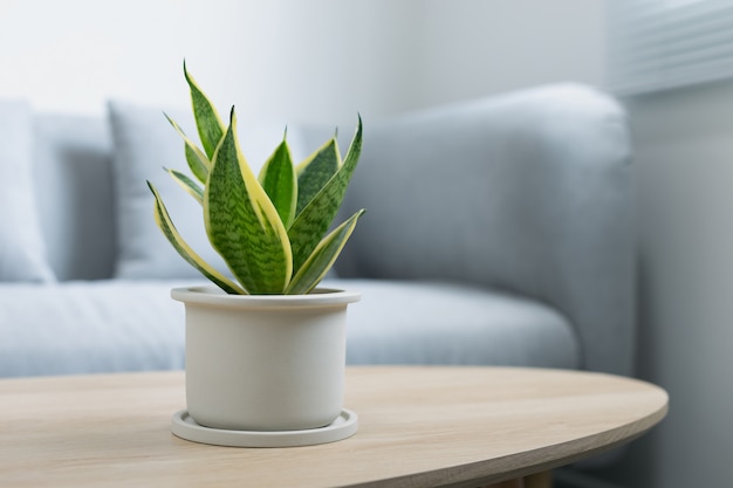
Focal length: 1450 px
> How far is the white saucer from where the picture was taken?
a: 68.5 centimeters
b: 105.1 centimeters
b
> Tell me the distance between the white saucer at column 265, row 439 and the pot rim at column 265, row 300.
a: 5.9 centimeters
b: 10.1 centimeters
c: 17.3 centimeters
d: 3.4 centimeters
b
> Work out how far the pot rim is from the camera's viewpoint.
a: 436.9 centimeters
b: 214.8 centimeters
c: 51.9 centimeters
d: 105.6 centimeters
d
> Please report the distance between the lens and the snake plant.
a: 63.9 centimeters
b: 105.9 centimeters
b
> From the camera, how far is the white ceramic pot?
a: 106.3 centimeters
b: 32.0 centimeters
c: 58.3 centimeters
a
